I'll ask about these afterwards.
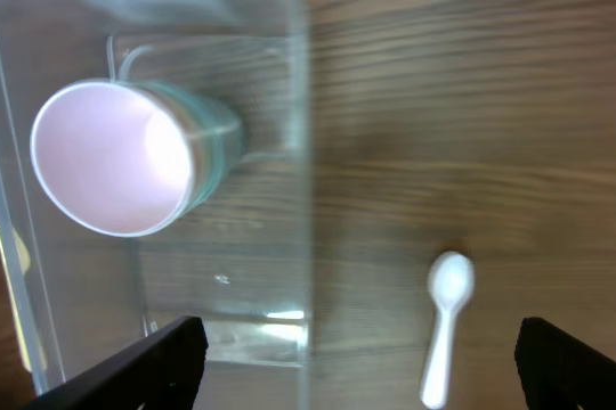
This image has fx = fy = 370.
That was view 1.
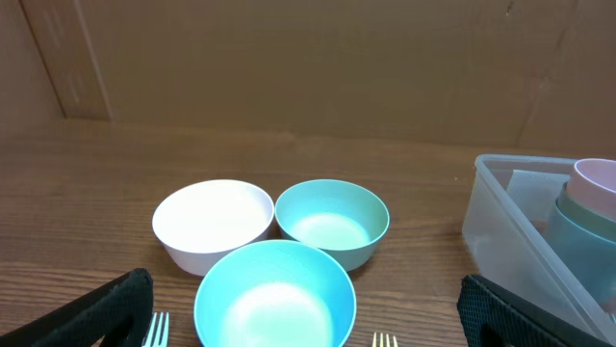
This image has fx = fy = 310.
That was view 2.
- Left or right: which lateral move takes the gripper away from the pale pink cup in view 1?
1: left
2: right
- 2
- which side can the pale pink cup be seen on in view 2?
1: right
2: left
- 1
